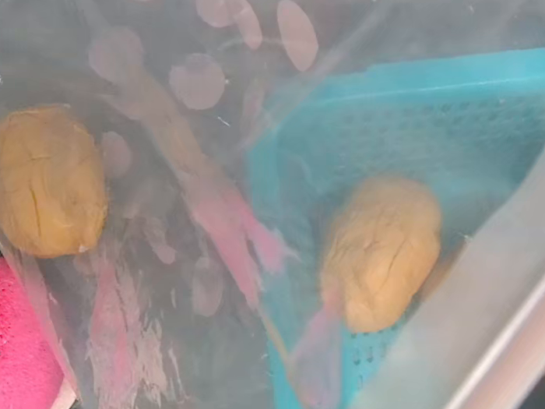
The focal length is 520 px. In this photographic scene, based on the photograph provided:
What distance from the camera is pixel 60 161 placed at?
293 millimetres

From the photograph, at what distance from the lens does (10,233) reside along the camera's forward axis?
0.935 ft

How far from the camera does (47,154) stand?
11.47 inches

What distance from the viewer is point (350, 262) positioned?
296 millimetres

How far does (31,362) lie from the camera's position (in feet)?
0.935
